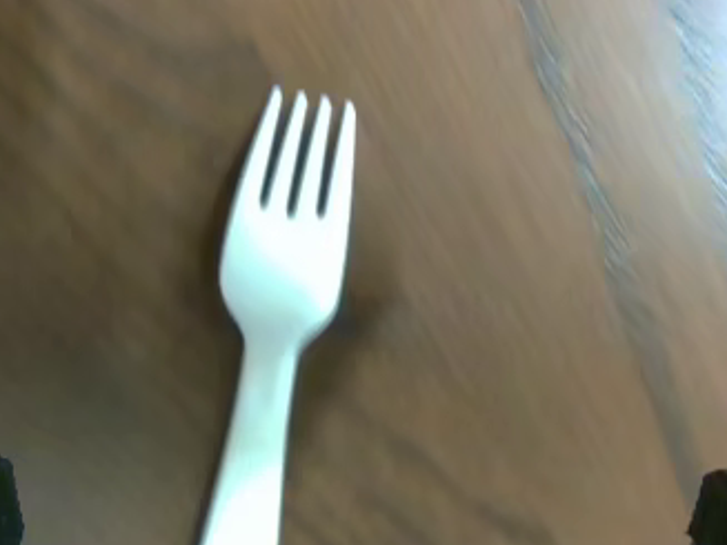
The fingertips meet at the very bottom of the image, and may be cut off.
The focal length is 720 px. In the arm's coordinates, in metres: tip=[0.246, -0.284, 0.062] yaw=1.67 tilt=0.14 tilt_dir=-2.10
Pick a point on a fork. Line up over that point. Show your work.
Fork: pixel (290, 228)
Going straight down, the gripper lands at: (388, 292)
Gap right in the image ~ -0.021 m
Gap up in the image ~ 0.018 m
Image right, in the arm's axes = (cos(yaw), sin(yaw)) = (cos(1.67), sin(1.67)) = (-0.099, 0.995)
Image up, in the arm's axes = (-sin(yaw), cos(yaw)) = (-0.995, -0.099)
Move = gap right * image right + gap up * image up = -0.021 * (-0.099, 0.995) + 0.018 * (-0.995, -0.099) = (-0.016, -0.023) m
New position = tip + move = (0.246, -0.284) + (-0.016, -0.023) = (0.230, -0.307) m
Distance to move = sqrt((-0.016)**2 + (-0.023)**2) = 0.028 m
Already lined up (within 0.02 m)? 0.028 >= 0.02, so no
